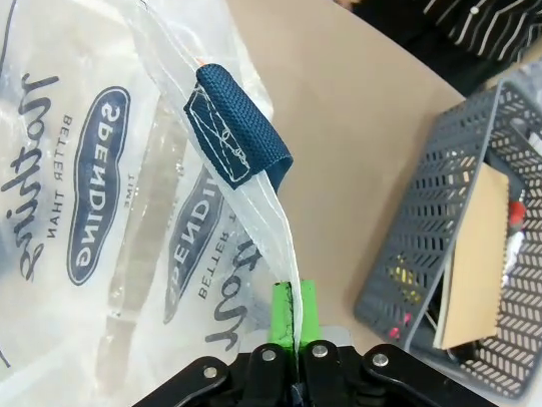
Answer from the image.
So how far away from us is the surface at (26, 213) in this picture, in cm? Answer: It's about 30.8 centimetres away.
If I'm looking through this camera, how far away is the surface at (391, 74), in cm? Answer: I'd estimate 40.3 centimetres.
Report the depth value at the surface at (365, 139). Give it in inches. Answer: It's about 15.4 inches away.
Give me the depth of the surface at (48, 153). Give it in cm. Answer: Estimated at 31.5 centimetres.
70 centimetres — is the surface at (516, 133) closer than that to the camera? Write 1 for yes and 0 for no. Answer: 1
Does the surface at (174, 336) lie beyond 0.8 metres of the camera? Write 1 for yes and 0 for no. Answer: 0
